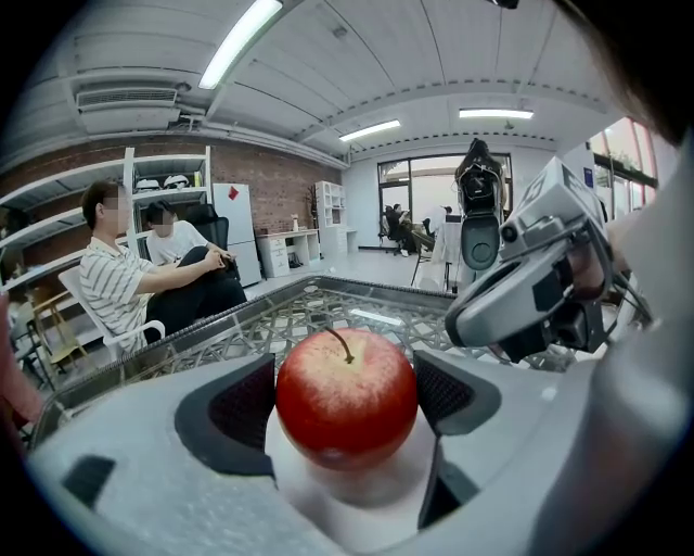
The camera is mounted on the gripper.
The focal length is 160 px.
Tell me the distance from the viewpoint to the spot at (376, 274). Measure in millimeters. 2778 millimeters
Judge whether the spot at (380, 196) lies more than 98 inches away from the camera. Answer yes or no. yes
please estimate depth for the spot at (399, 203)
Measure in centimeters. 441 centimeters
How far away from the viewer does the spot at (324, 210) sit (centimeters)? 400 centimeters
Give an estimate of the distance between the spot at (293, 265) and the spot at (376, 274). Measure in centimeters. 174 centimeters
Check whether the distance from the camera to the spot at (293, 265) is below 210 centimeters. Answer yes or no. no
